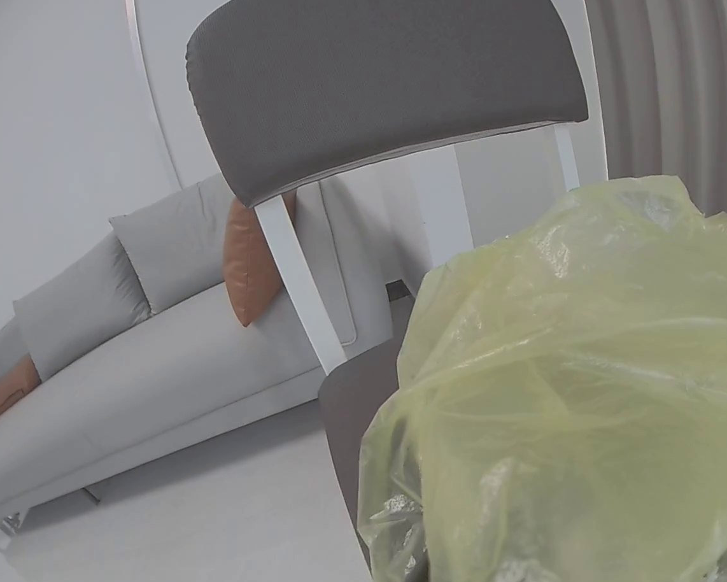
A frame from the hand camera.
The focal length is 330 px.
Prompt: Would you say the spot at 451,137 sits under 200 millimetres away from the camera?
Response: No

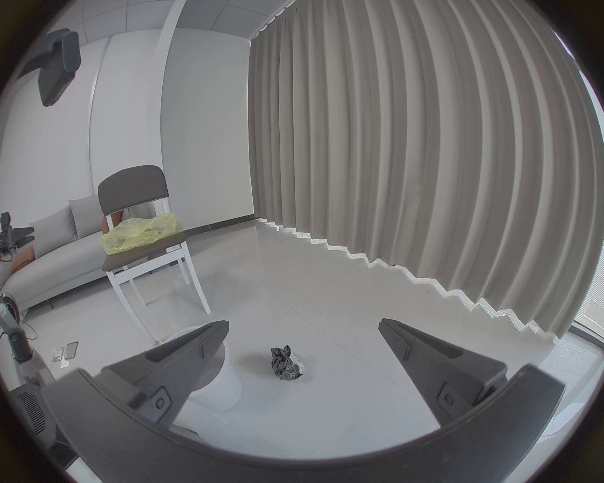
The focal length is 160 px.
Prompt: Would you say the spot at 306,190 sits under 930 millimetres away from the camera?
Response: No

